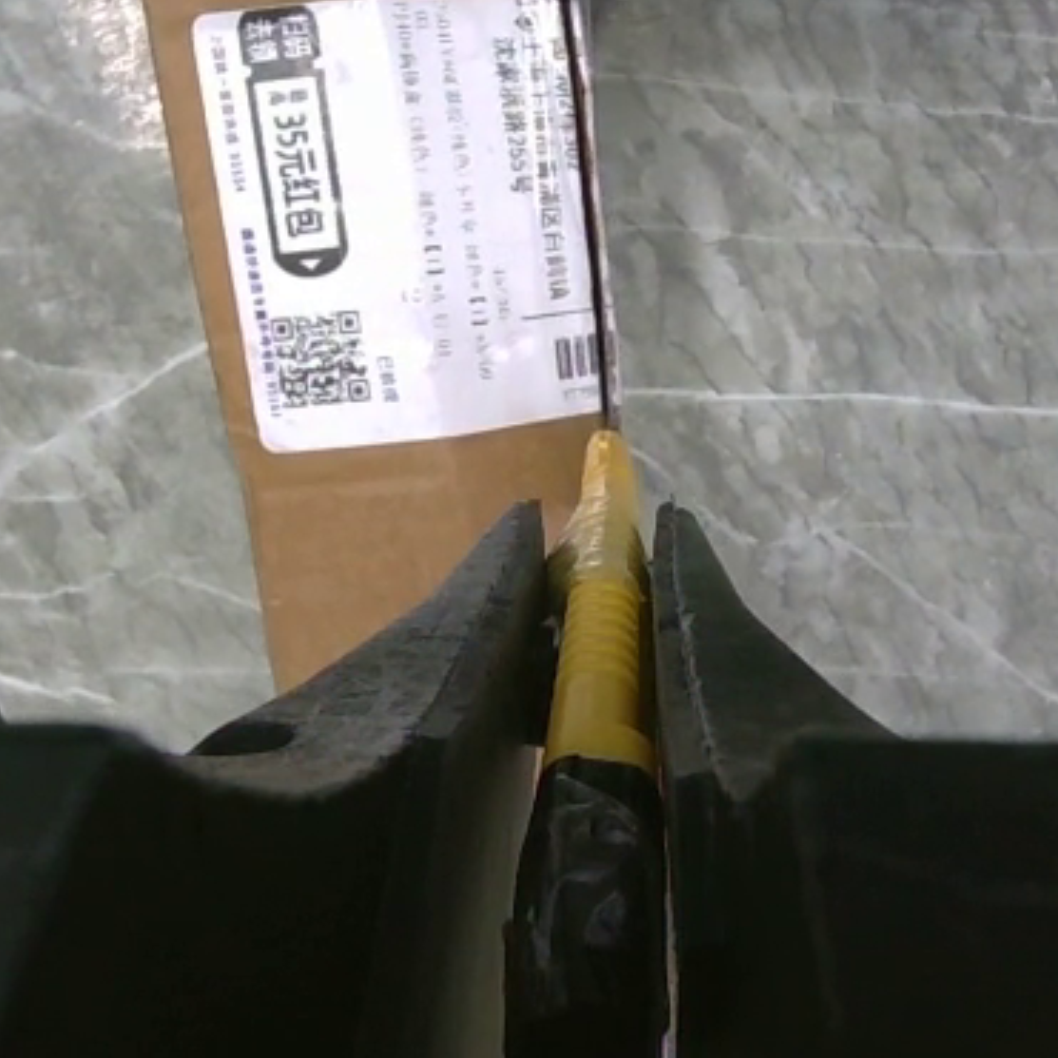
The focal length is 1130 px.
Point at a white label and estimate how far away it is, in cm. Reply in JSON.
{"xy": [392, 132], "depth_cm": 19.3}
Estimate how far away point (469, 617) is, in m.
0.102
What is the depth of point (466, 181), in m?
0.197
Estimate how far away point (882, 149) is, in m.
0.279
